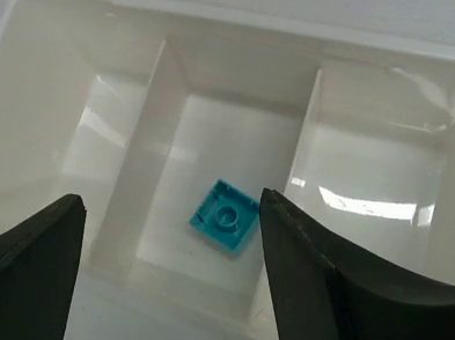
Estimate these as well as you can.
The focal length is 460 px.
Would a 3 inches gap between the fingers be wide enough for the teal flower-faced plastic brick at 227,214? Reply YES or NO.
YES.
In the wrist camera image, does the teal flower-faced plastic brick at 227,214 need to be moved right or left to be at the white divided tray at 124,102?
left
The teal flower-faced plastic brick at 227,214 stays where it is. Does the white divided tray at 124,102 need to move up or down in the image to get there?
down
